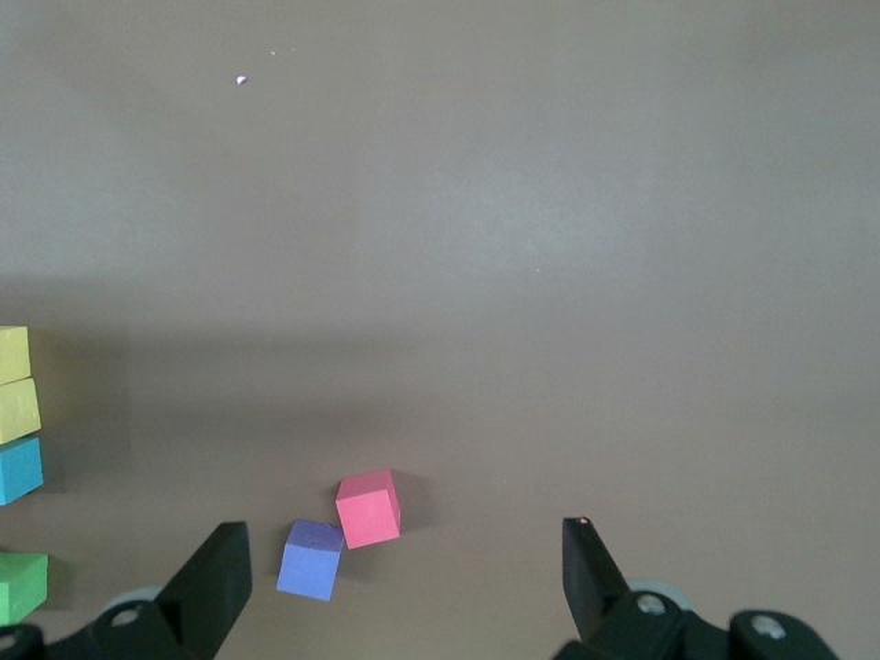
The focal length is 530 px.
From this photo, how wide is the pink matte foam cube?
Roughly 2.6 inches
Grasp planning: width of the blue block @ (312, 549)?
Roughly 2.4 inches
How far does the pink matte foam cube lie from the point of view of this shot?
Roughly 23.2 inches
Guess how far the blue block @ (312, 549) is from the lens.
Roughly 23.5 inches
